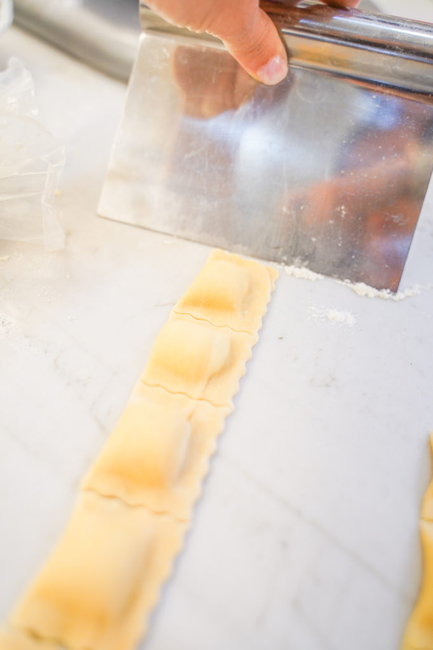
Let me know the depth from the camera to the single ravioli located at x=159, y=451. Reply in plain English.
The camera is separated from the single ravioli located at x=159, y=451 by 26.0 cm.
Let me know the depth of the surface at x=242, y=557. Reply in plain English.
The camera is separated from the surface at x=242, y=557 by 24.9 cm.
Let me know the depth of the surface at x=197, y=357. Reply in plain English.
The camera is separated from the surface at x=197, y=357 by 29.1 cm.
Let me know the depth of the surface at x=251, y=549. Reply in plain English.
The camera is separated from the surface at x=251, y=549 by 25.1 cm.
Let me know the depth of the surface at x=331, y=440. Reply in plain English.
The camera is separated from the surface at x=331, y=440 by 28.1 cm.
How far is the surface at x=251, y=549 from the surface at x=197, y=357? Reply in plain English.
The direct distance between the surface at x=251, y=549 and the surface at x=197, y=357 works out to 8.3 cm.
